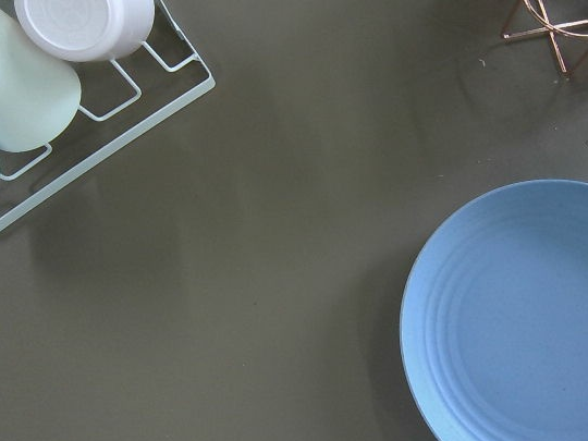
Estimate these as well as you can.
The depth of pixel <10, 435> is 39.4cm.
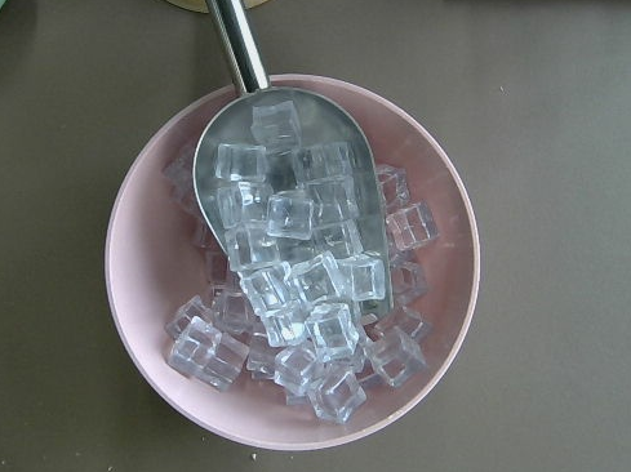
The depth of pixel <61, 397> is 40.3cm.
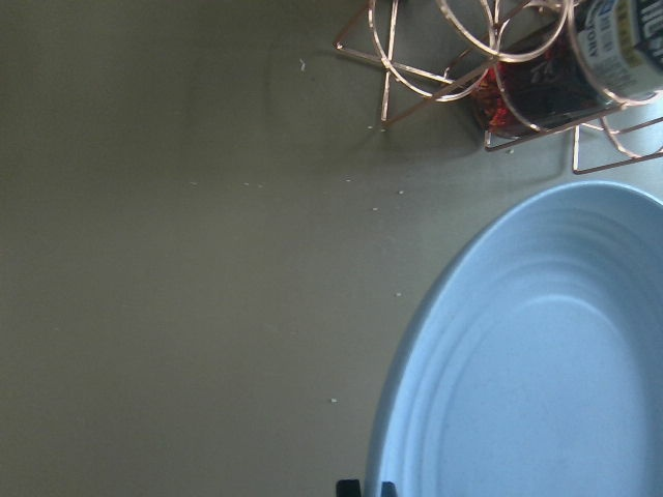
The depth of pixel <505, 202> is 37.5cm.
